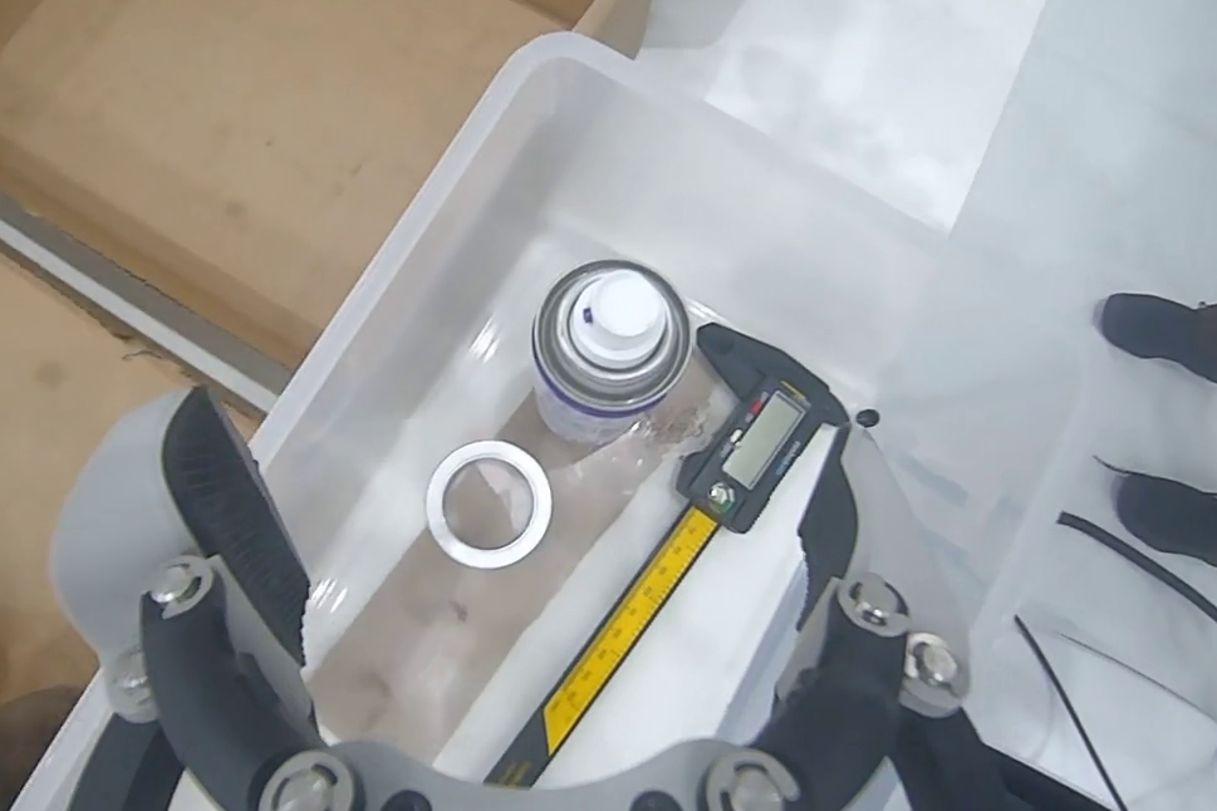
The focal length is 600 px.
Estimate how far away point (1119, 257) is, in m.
1.003
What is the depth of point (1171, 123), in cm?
105.5
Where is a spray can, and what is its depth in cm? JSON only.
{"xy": [612, 334], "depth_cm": 14.3}
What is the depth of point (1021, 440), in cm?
17.5
